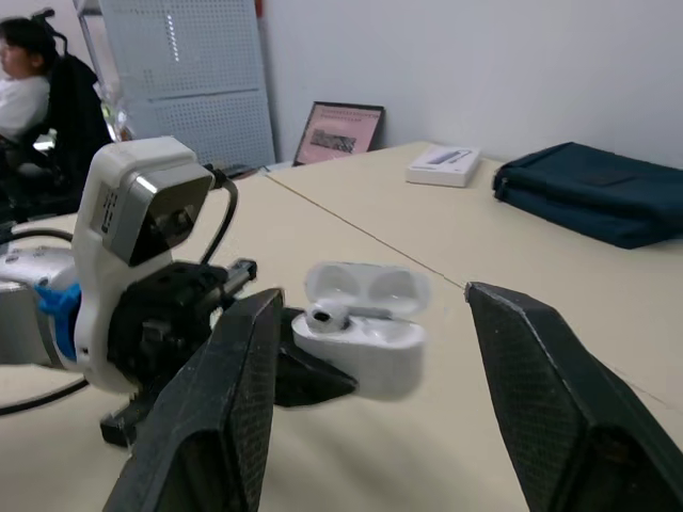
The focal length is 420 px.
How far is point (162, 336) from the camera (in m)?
0.18
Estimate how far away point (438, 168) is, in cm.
71.7
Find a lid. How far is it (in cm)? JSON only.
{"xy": [399, 290], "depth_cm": 13.5}
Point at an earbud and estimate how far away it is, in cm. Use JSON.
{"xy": [328, 315], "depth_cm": 14.4}
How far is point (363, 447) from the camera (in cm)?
25.9
